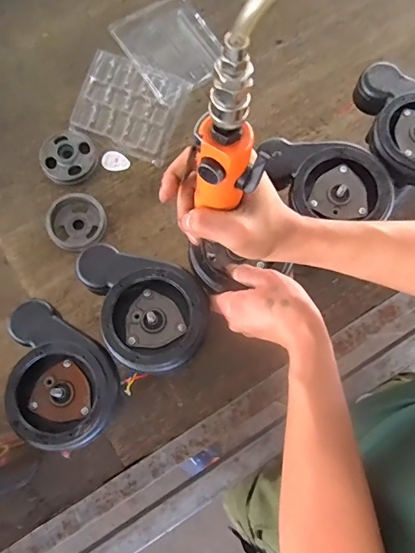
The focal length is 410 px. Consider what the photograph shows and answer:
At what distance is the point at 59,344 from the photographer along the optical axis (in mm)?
442

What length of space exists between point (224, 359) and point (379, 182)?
313 mm

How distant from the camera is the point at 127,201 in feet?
2.252

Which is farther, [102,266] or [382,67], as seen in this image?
[382,67]

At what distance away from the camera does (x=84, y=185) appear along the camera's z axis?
2.324 ft

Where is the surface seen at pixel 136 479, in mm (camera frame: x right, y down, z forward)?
(-101, 289, 555)

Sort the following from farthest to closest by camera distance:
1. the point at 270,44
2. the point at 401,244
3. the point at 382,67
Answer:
the point at 270,44 > the point at 382,67 > the point at 401,244

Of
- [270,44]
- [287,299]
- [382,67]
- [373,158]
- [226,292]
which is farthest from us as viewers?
[270,44]

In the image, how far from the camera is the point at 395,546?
28.6 cm

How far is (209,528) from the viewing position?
1.241 metres

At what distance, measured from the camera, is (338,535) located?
0.880 ft

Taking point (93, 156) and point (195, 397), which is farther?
point (93, 156)

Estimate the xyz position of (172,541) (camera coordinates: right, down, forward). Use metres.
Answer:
(-0.111, 0.842, 1.224)

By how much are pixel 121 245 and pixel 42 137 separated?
24.0 centimetres

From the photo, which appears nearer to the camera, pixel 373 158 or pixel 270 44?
pixel 373 158

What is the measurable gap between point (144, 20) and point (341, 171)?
0.498 meters

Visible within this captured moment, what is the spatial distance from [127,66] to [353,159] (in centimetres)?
42.8

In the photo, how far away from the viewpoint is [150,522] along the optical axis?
53.5cm

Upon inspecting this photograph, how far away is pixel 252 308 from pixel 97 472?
1.108 feet

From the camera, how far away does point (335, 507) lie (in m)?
0.282

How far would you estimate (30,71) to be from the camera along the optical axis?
0.763 m

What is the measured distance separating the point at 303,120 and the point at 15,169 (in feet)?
1.649

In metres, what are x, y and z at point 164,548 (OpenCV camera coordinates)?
(-0.137, 0.862, 1.218)
